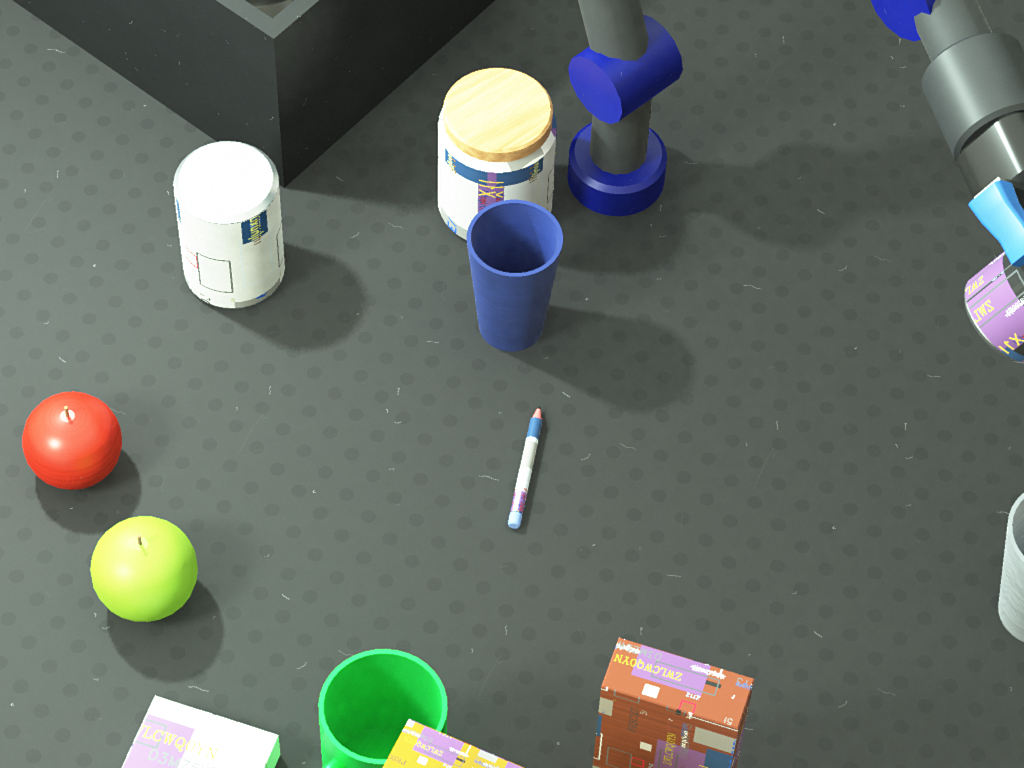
1. If I drew a straight line from the pen @ 525,470 to the jar @ 494,145, how long would it be? Reply in plain English.
The distance is about 0.23 m.
2. Tell me how far it is between the can @ 230,224 and the cup @ 513,270. Reply in plain English.
Approximately 0.21 m.
3. What's the z-distance of the pen @ 525,470 from the camera? Reply in plain English.
Its depth is about 1.96 m.
4. Please report the distance between the lens and the jar @ 494,145. Reply in plain English.
I'd say 1.99 m.
5. How far back from the lens is the cup @ 513,270? Reply in plain English.
That's 2.03 m.
